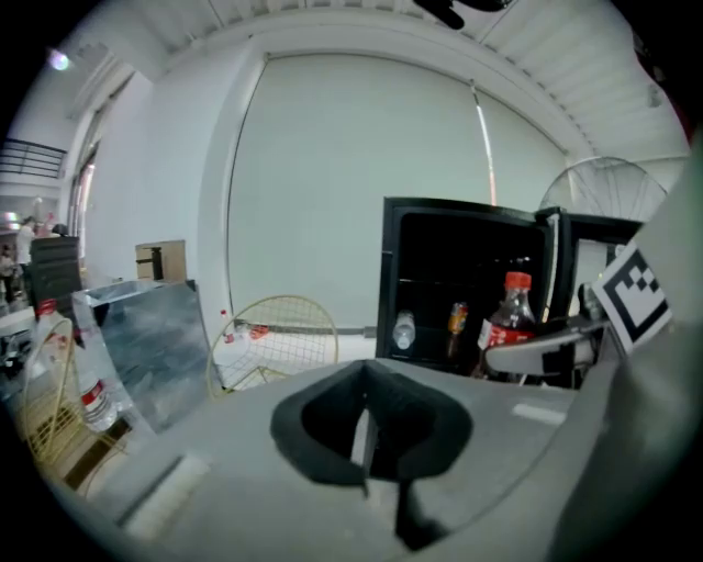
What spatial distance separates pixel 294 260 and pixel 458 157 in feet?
3.84

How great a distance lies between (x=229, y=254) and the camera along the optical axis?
0.86m

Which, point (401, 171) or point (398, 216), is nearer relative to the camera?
point (398, 216)

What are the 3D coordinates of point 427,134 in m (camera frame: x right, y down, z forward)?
(0.431, -0.875, 0.765)

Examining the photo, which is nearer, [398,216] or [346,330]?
[398,216]

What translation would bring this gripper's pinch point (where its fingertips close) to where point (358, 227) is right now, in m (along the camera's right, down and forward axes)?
(0.002, -0.321, 0.743)

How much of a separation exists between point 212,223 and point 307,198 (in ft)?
1.85

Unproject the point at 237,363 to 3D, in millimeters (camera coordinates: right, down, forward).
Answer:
(-672, 487, 750)

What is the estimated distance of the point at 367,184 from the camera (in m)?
0.82

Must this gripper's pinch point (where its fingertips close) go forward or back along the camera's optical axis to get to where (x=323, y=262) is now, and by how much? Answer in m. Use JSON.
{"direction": "forward", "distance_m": 0.765}

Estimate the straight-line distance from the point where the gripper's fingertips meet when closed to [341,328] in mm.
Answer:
853

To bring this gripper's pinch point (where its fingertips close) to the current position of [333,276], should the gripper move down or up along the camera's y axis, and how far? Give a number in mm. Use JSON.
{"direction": "up", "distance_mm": 64}

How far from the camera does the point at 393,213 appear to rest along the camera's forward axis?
11.77 inches

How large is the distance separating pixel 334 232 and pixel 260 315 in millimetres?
666

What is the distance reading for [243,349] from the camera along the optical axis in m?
0.74

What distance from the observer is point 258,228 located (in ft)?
2.76

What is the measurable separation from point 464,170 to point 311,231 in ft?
3.26

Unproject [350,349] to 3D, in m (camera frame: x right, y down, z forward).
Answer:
(-0.030, 0.370, 0.806)

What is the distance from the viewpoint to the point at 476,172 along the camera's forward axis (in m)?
0.80

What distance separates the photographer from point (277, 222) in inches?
32.96

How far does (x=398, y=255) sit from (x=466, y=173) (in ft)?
3.21

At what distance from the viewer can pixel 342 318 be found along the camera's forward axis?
916mm

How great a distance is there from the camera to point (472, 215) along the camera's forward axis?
259 mm

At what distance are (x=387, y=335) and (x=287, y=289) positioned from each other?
0.73 metres
